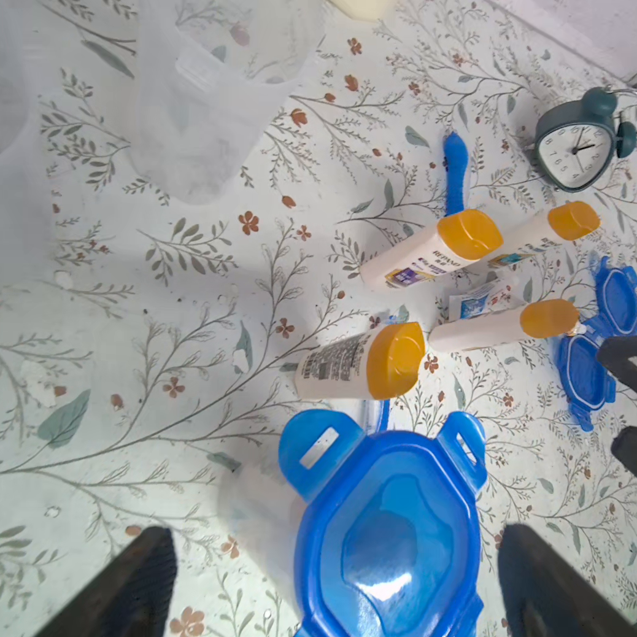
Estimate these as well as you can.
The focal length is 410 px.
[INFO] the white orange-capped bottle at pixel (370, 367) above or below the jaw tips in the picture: above
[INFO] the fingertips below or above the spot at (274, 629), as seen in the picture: above
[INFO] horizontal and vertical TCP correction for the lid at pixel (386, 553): 1.4 cm right, 5.6 cm down
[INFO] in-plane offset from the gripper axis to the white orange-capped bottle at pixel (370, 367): 1.2 cm right, 3.8 cm down
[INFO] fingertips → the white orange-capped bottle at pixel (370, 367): 13.3 cm
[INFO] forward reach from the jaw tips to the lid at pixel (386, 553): 3.7 cm
